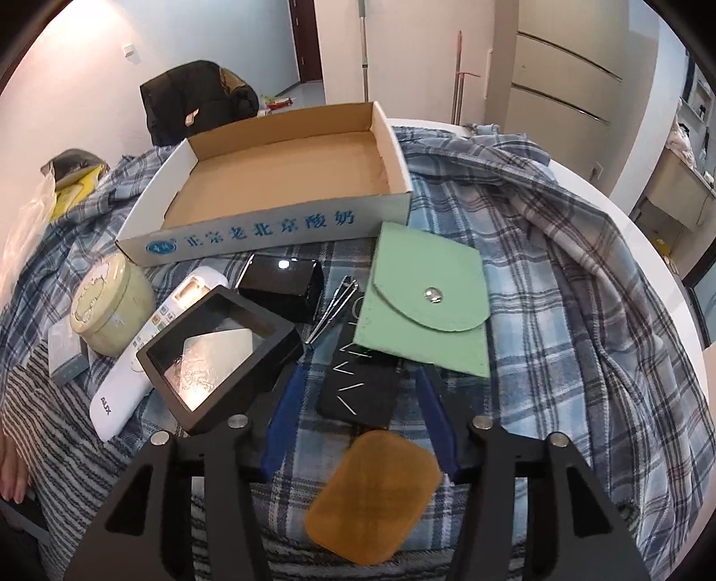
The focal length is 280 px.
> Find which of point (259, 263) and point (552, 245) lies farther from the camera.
Point (552, 245)
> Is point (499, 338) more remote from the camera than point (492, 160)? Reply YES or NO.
NO
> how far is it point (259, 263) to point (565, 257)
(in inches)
8.4 inches
